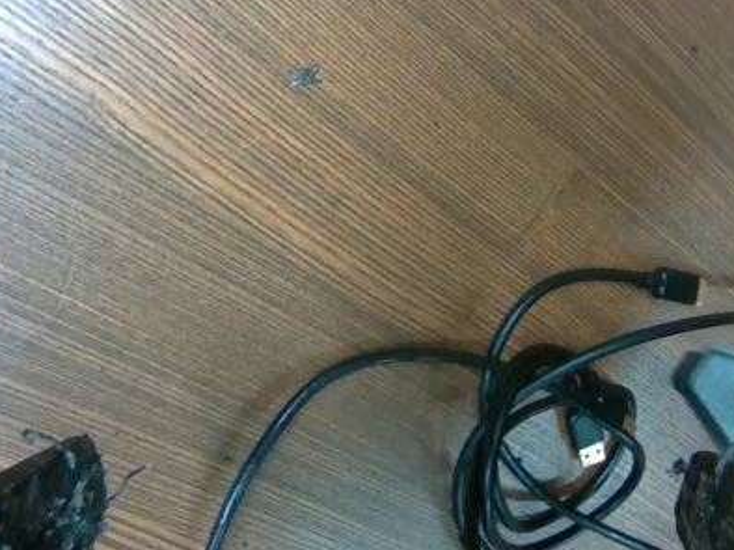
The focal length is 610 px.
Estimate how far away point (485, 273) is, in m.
0.26
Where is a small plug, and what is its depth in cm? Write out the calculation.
Location: (673, 286)
Edge pixels: (648, 280), (701, 290)
Apparent size = √((701 − 648)² + (290 − 280)²) = 54 px
Real size ≈ 2.7 cm
Depth = focal length × real size ÷ apparent size = 610 × 2.7 ÷ 54 = 30.5 cm
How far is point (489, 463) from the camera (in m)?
0.27
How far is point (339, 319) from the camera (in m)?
0.24
